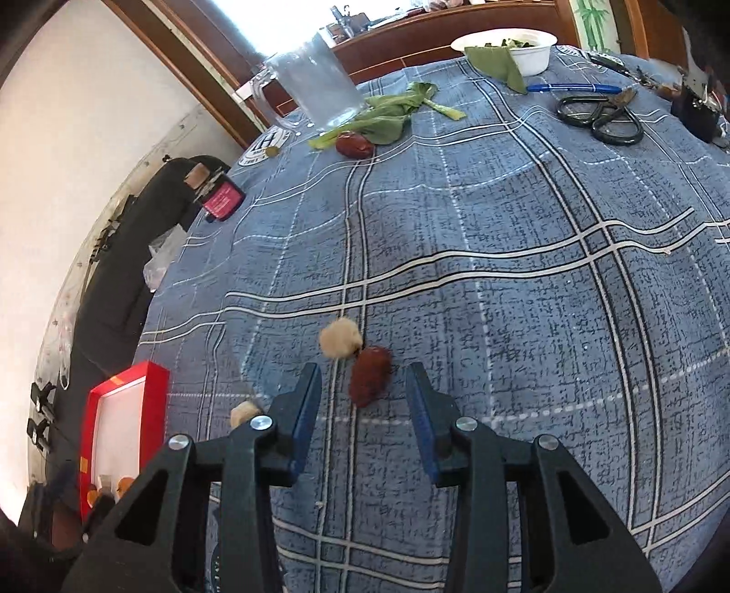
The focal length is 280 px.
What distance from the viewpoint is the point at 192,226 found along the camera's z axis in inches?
16.14

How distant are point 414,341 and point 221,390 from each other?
15.8 centimetres

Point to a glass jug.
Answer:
(320, 82)

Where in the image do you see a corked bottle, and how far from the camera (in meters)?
(219,194), 0.343 meters

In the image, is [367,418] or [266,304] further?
[266,304]

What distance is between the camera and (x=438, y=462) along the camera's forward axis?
0.215 ft

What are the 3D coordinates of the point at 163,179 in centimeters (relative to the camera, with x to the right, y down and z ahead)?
(-87.9, -54.6, 93.3)

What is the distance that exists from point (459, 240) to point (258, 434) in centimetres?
14.0

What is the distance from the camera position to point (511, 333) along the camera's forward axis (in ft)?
0.39

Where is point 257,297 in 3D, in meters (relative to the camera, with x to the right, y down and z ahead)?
(-0.084, -0.003, 0.217)

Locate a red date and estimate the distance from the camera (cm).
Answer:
(370, 375), 13.9 cm

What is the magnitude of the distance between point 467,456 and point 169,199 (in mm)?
1334

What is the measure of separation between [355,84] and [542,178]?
85.9 centimetres

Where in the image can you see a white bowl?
(516, 46)

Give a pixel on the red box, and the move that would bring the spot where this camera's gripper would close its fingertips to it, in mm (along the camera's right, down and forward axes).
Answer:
(155, 388), offset (-220, 56, 101)

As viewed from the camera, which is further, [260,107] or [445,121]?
[260,107]

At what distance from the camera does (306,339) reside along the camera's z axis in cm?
18.4

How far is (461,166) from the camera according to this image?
19.4 cm

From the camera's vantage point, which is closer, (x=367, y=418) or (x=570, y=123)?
(x=367, y=418)

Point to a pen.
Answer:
(575, 88)

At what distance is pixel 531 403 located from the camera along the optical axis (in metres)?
0.10

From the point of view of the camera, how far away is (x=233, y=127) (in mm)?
1131

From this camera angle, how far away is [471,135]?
207mm
